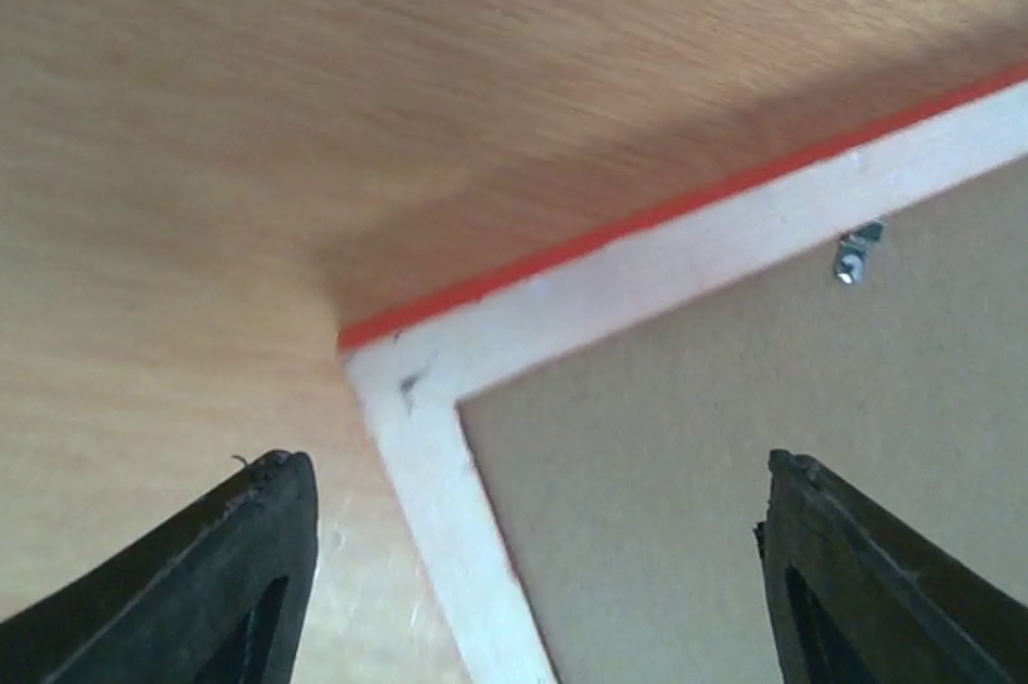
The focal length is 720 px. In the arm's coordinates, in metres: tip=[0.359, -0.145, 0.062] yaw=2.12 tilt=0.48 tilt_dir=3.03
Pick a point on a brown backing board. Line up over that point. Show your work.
Brown backing board: pixel (955, 383)
Where the gripper would land: (471, 398)
Error right in the picture ~ 0.123 m
Error up in the picture ~ -0.007 m (measured parallel to the ground, though from here the point appears above the landing spot)
Picture right, in the arm's axes = (cos(yaw), sin(yaw)) = (cos(2.12), sin(2.12)) = (-0.522, 0.853)
Picture up, in the arm's axes = (-sin(yaw), cos(yaw)) = (-0.853, -0.522)
Move = error right * picture right + error up * picture up = 0.123 * (-0.522, 0.853) + (-0.007) * (-0.853, -0.522) = (-0.058, 0.109) m
Target = tip + move = (0.359, -0.145) + (-0.058, 0.109) = (0.301, -0.036) m
Distance to move = sqrt((-0.058)**2 + 0.109**2) = 0.123 m
Lined up to begin with (within 0.02 m)? 0.123 >= 0.02, so no
